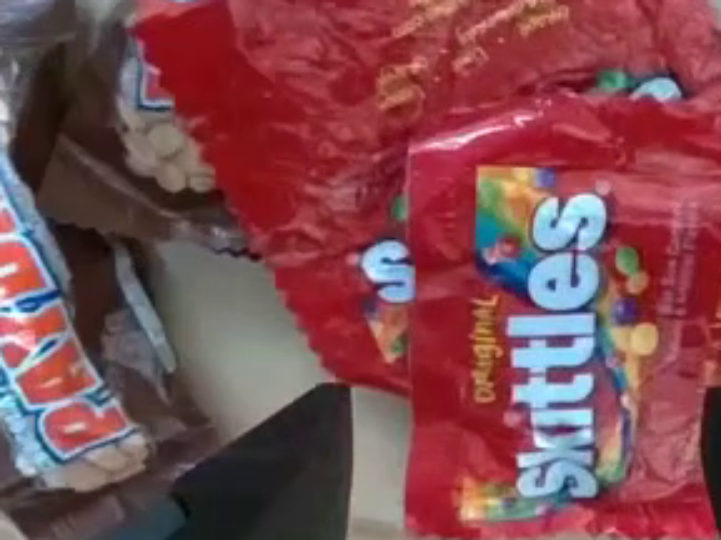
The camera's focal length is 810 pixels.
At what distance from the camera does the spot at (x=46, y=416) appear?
14.2 cm

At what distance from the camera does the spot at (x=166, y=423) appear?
14.8 cm

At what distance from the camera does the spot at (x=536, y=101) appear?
12.2 cm

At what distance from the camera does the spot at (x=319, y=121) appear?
12.9 cm

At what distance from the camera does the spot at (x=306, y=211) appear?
13.3 cm

